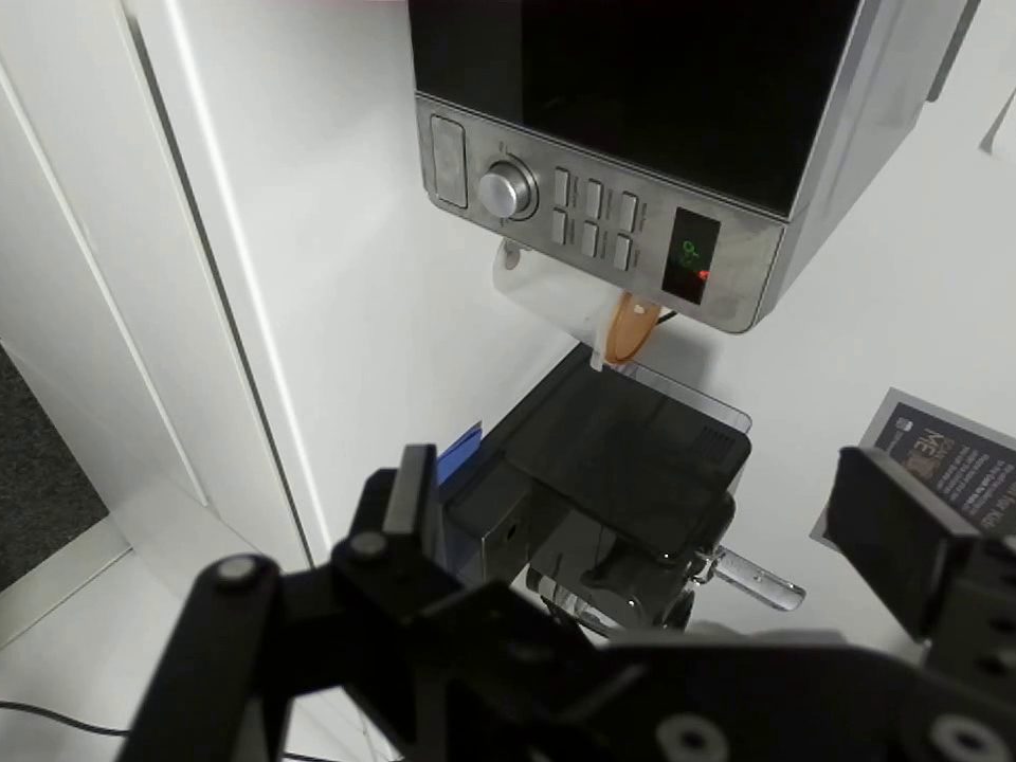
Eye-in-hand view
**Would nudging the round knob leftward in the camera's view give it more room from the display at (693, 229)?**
yes

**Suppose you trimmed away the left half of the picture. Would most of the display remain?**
yes

